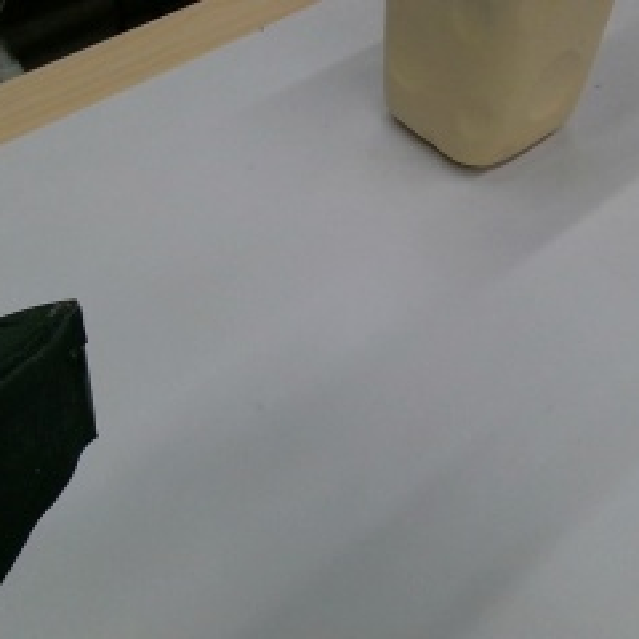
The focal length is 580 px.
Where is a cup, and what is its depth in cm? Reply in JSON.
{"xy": [493, 73], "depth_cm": 24.6}
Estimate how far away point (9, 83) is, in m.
0.40
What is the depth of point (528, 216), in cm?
27.8
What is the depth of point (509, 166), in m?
0.30
